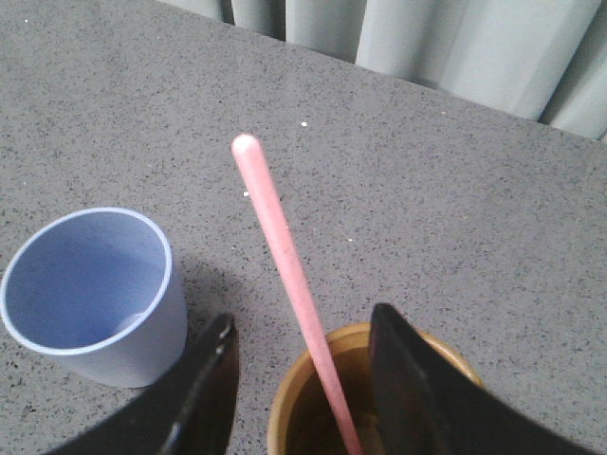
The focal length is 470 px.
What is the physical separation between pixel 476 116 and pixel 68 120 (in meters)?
0.379

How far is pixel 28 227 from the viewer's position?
0.361 metres

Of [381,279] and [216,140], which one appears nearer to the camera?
[381,279]

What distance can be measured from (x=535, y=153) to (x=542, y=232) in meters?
0.087

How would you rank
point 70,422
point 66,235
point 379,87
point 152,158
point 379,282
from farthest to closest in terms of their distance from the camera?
point 379,87 → point 152,158 → point 379,282 → point 70,422 → point 66,235

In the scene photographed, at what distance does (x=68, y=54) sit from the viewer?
1.584ft

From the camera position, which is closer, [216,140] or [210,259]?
[210,259]

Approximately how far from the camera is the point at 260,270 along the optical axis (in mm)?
346

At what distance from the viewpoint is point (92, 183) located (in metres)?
0.388

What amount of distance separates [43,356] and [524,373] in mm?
313

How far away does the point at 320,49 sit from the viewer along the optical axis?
1.720 ft

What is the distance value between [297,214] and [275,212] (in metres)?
0.234

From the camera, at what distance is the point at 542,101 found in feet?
1.420

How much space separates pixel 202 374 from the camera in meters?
0.083

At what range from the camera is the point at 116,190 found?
385 millimetres

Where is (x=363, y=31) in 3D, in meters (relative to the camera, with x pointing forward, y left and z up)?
(0.468, -0.063, 0.184)

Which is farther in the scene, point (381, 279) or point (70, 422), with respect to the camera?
point (381, 279)

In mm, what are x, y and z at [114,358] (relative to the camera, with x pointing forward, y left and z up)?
(216, 85, -65)

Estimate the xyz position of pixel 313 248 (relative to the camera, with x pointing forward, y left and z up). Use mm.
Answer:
(358, -10, -25)

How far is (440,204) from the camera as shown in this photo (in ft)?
1.269

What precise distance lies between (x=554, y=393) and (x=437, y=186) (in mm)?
175

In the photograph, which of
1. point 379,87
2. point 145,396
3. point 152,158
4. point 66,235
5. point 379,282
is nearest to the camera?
point 145,396

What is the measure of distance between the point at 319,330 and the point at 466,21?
37.5 cm
